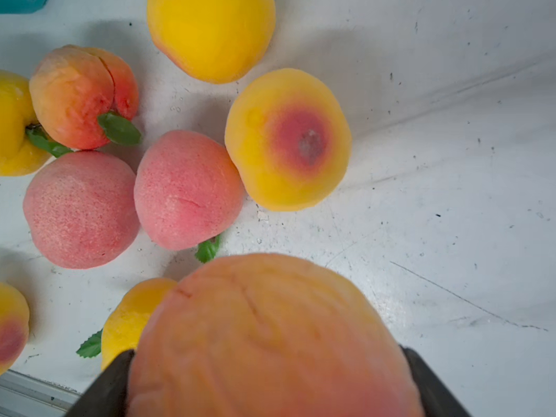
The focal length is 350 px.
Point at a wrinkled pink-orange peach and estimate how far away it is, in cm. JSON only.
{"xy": [272, 390], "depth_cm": 6.3}
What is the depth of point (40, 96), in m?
0.227
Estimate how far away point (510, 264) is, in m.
0.216
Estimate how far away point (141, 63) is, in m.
0.279
